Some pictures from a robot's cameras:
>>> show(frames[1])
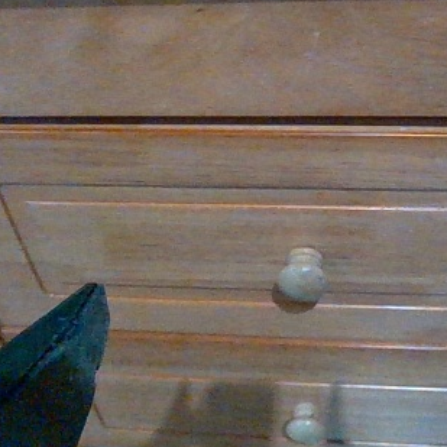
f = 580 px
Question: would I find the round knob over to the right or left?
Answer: right

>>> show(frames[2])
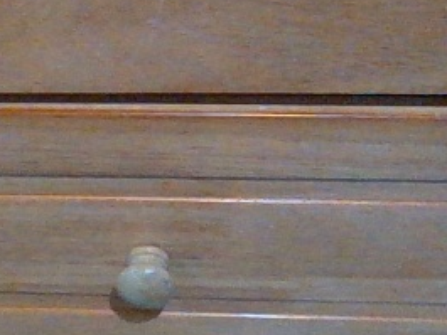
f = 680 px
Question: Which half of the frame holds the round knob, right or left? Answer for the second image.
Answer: left

